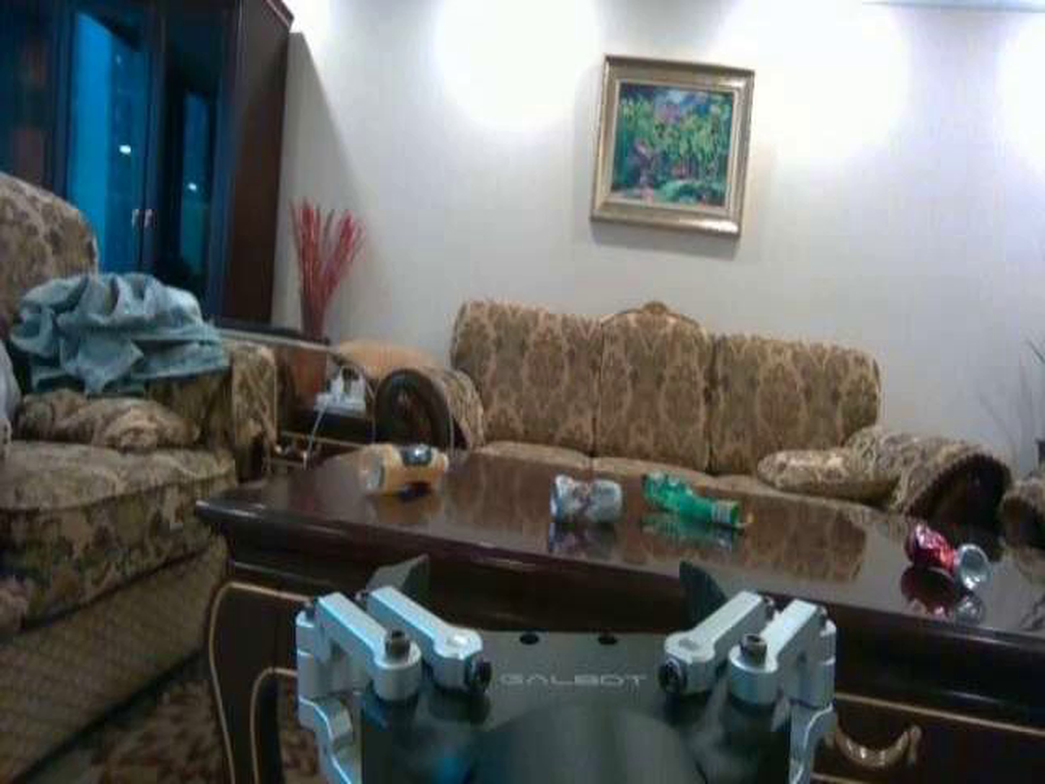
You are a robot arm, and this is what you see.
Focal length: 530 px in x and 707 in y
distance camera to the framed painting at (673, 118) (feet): 9
